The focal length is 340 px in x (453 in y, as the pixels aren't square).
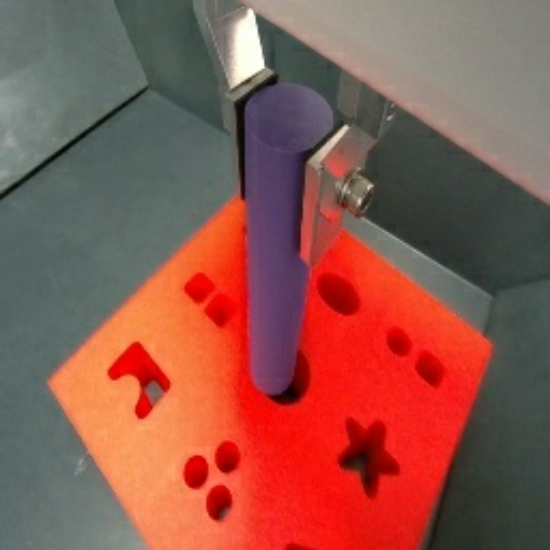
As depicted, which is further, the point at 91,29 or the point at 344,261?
the point at 91,29

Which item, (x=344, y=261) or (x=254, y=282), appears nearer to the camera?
(x=254, y=282)

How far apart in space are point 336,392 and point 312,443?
0.03 metres

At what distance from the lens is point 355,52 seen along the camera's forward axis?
0.07 m

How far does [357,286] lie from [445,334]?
70mm

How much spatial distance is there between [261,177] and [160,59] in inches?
16.80

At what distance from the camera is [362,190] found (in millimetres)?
106

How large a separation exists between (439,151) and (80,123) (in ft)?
1.41

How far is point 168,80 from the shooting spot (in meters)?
0.47

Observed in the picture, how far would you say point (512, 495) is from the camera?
0.21 meters

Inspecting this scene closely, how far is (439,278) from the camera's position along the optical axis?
340 mm

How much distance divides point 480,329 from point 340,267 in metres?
0.15

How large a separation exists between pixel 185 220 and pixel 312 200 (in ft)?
0.93

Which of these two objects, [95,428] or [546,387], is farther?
[546,387]

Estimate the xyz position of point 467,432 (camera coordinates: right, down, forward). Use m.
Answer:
(0.154, 0.092, 0.258)

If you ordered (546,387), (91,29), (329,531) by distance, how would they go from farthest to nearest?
(91,29), (546,387), (329,531)

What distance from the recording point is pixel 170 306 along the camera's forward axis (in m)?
0.26

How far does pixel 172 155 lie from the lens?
1.395 ft

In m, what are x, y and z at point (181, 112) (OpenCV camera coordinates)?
(-0.123, -0.171, 0.470)

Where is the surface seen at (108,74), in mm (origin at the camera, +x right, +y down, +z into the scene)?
(-223, -210, 463)

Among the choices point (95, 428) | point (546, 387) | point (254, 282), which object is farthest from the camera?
point (546, 387)

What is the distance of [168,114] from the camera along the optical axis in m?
0.47

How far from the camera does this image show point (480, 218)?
30.9 cm
